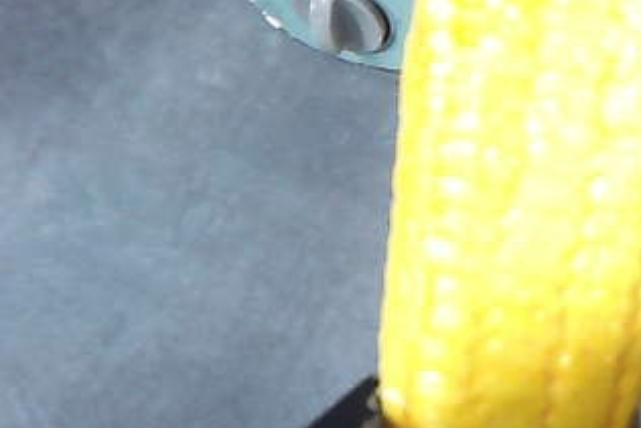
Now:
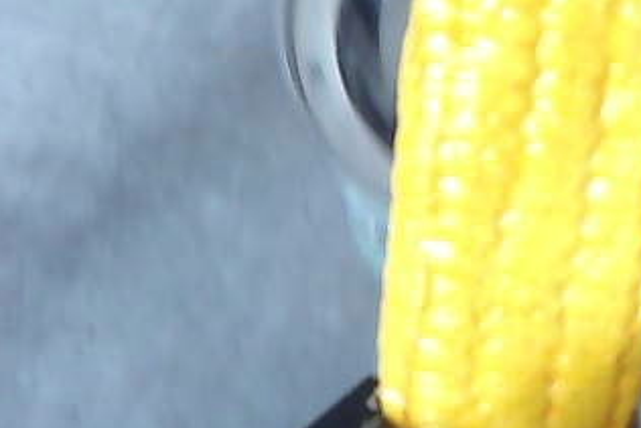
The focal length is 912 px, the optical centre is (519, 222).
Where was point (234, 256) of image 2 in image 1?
[113, 38]
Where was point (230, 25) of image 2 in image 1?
out of view
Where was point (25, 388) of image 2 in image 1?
out of view
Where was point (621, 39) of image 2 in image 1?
moved
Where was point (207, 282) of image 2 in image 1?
[89, 65]
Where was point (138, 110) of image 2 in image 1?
out of view
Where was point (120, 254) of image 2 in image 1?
out of view
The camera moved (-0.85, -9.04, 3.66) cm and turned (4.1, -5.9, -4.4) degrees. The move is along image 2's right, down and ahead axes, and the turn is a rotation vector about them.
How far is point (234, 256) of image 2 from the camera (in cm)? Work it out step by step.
Same point in image 1: (113, 38)
Lens distortion: small
Without the rotation = (113, 38) rotated by (-4.1, 5.9, 4.4) degrees = (237, 85)
Shift in y = 85 − 256 = -171 px
Pixels from centre = 85 − 222 = -137 px
Depth = (focal length × move down − pixels from centre × move ahead) / shift = (912 × (-9.04) − (-137) × 3.66) / (-171) = (-8244.48 − (-501.42)) / (-171) = -7743.06 / (-171) = 45.3 cm
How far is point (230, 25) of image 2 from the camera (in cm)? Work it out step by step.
Same point in image 1: out of view, so can't triangulate
Depth ≈ 53.5 cm
